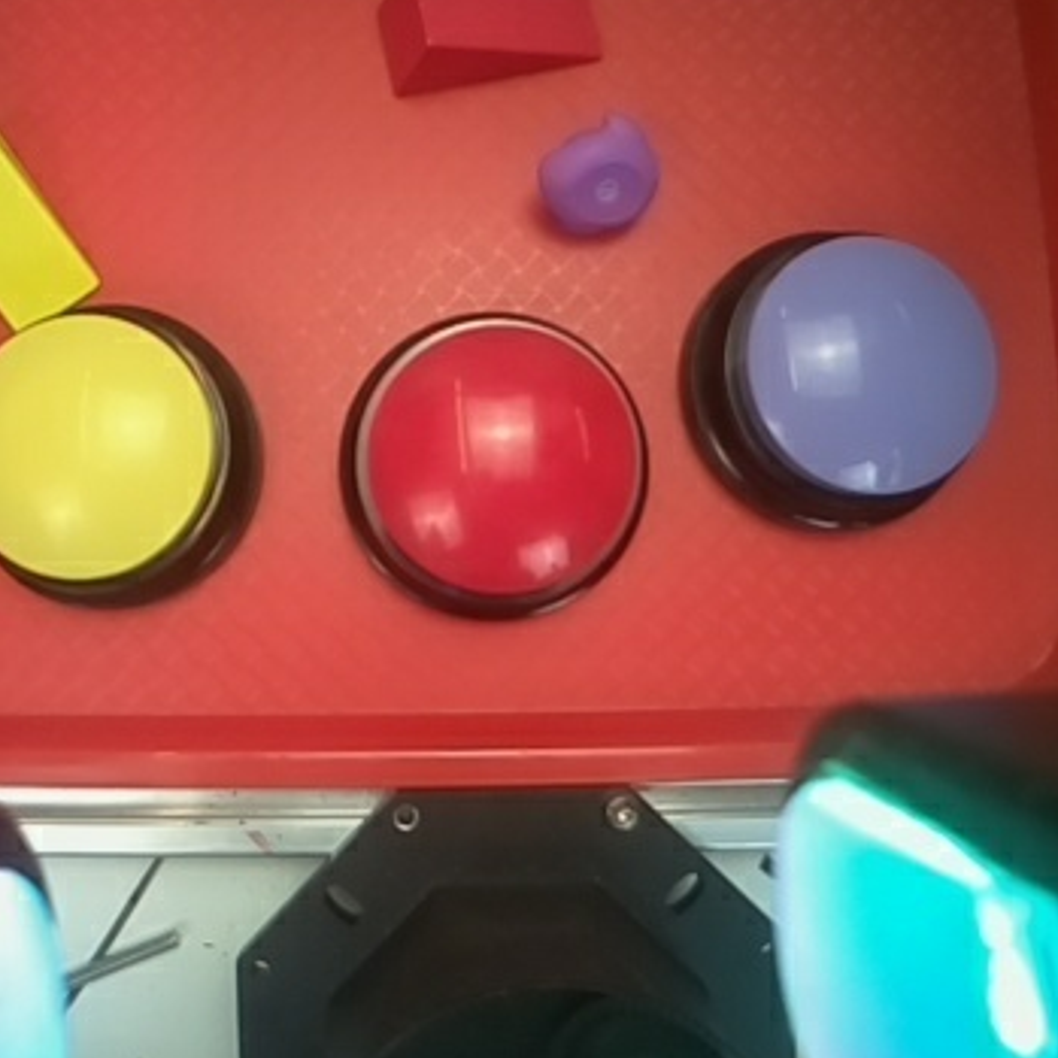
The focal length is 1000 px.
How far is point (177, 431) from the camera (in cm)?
26.6
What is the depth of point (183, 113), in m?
0.30
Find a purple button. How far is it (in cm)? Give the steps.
Position in the image: (874, 359)
Edge pixels: (868, 237), (868, 495)
Size in the image = 495 - 237 = 258 px
Actual size ≈ 7.1 cm
Depth = focal length · actual size / size in the image = 1000 · 7.1 / 258 = 27.5 cm
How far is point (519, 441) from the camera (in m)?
0.26
